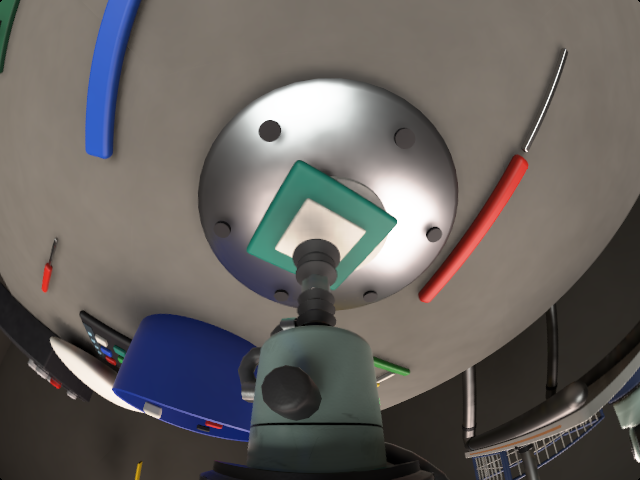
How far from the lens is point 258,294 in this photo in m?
0.205

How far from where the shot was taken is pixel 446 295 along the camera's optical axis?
0.228 m

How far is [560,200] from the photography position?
15.8 cm

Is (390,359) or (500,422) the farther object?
(500,422)

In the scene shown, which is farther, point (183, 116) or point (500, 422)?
point (500, 422)

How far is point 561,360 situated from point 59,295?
240.6cm

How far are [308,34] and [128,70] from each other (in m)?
0.124

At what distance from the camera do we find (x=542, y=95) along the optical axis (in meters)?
0.104

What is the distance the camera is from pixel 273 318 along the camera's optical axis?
0.241 meters

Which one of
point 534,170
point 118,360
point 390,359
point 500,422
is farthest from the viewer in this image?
point 500,422

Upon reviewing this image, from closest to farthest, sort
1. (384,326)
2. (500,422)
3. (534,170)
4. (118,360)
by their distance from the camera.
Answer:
(534,170) < (384,326) < (118,360) < (500,422)

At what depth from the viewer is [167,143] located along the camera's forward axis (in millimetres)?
133

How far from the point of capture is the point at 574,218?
0.170 meters

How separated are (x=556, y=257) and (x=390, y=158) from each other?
0.941 feet

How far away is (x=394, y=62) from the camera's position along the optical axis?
0.357ft

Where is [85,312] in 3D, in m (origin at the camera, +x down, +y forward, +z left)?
(0.126, 0.260, 0.406)

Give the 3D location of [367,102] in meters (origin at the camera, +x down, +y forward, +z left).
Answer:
(-0.075, 0.114, -0.026)

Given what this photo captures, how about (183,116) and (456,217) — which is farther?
(456,217)

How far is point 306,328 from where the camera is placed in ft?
0.223

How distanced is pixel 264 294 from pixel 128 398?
297 mm

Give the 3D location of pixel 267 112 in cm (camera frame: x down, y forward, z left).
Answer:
(-7.0, 11.7, 2.9)

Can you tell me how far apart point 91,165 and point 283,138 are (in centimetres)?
17.6

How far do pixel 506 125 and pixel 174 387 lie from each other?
14.42 inches
